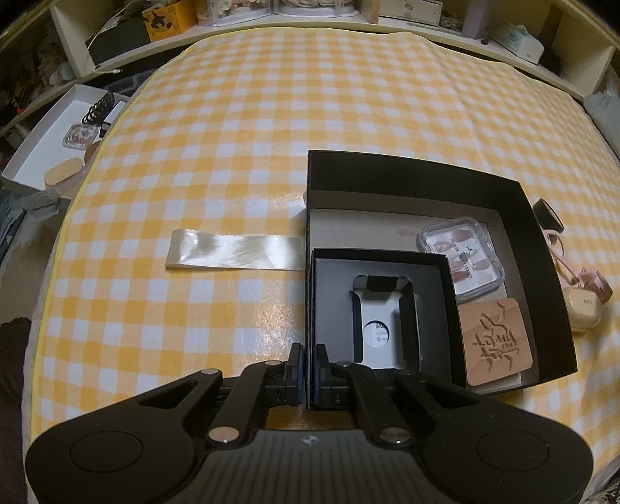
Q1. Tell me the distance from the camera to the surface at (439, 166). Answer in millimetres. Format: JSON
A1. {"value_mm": 205}

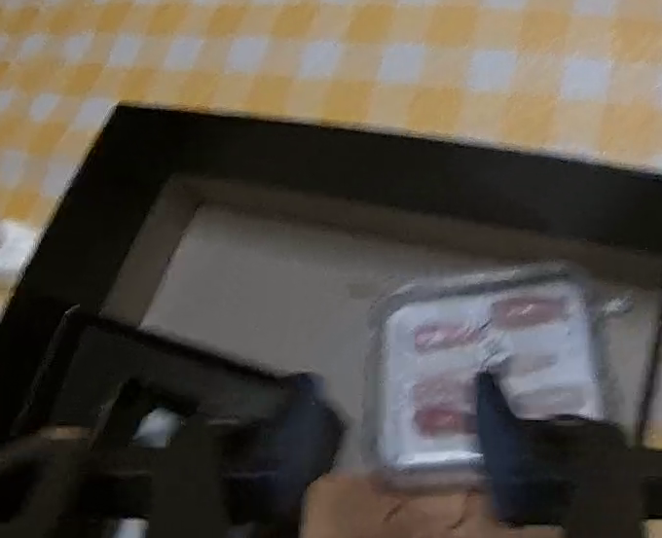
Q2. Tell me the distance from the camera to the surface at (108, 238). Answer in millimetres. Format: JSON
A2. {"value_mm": 267}

